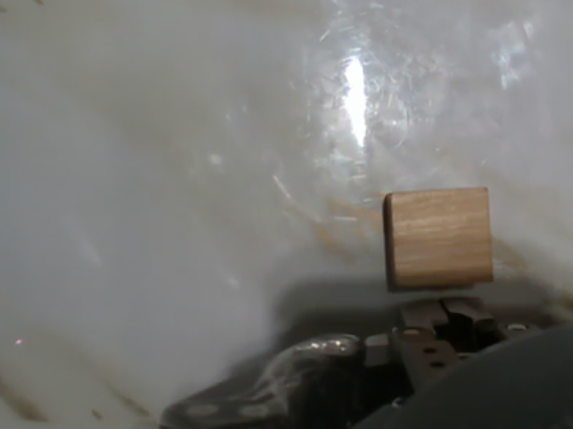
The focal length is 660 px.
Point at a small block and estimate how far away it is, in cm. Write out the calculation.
Pixel: (437, 237)
Edge pixels: (385, 242), (491, 236)
Apparent size = √((491 - 385)² + (242 - 236)²) = 106 px
Actual size ≈ 3.3 cm
Depth = focal length × actual size / apparent size = 660 × 3.3 / 106 = 20.5 cm
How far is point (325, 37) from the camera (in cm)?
23.8
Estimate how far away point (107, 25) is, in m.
0.24
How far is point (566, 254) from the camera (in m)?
0.23
